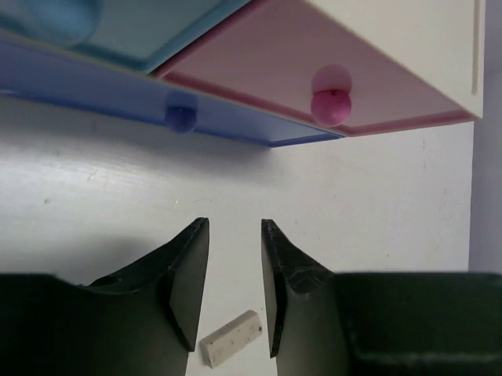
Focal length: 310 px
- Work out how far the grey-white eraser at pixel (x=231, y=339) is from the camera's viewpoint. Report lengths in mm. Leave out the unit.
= 247
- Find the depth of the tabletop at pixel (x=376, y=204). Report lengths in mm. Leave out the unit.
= 413
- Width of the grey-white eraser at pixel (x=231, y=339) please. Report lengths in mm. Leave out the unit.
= 25
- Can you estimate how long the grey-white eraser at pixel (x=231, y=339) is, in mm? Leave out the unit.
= 56
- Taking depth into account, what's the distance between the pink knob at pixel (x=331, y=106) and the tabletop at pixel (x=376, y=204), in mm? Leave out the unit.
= 310
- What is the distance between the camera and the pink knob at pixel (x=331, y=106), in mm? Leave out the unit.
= 141
